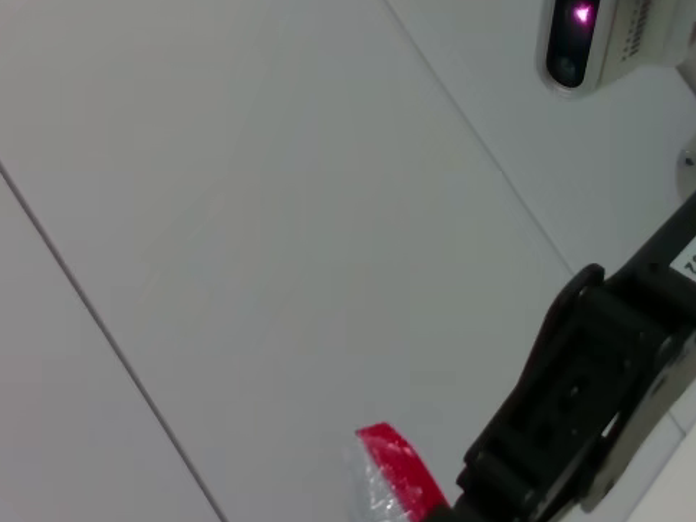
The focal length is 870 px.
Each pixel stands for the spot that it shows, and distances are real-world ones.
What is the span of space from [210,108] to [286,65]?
78 millimetres

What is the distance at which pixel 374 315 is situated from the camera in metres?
0.556

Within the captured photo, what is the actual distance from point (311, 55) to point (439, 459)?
28.8 cm

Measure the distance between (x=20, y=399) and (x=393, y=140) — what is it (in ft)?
1.058

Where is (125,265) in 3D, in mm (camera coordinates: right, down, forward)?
(-122, 2, 475)

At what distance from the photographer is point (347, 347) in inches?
21.03

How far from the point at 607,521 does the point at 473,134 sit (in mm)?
293

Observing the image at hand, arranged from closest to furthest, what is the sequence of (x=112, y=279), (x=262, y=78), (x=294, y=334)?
(x=112, y=279) → (x=294, y=334) → (x=262, y=78)

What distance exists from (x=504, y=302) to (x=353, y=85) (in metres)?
0.188

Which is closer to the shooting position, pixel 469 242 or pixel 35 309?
pixel 35 309

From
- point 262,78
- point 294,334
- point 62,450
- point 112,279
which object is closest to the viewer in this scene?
point 62,450

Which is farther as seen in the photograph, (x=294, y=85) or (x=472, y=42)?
(x=472, y=42)

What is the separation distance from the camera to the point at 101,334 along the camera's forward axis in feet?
1.483

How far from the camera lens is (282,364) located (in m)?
0.504

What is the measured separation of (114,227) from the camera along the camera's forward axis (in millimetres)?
480

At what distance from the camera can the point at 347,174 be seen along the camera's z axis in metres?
0.590

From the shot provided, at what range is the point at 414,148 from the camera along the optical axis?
2.094ft

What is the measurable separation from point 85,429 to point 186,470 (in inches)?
2.20

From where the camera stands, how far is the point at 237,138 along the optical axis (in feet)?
1.807

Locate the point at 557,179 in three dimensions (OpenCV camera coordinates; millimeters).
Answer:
(169, -67, 718)

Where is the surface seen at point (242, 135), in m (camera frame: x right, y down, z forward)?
(-0.067, -0.080, 0.554)

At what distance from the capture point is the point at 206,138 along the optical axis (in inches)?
21.15

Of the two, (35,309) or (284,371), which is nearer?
(35,309)
